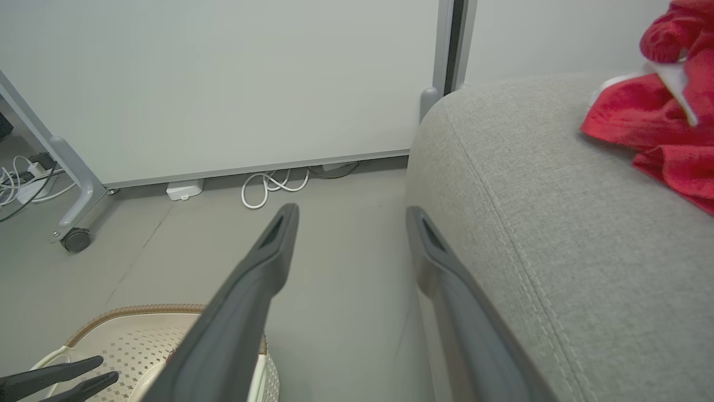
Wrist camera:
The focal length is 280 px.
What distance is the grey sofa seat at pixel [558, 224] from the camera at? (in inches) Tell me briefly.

It's about 6.8 in away.

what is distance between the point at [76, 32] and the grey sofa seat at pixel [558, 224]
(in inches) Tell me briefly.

They're about 33.2 in apart.

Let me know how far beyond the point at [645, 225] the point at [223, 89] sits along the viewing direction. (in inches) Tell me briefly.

The point at [223, 89] is 17.7 in farther back.

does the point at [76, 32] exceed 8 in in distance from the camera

Yes

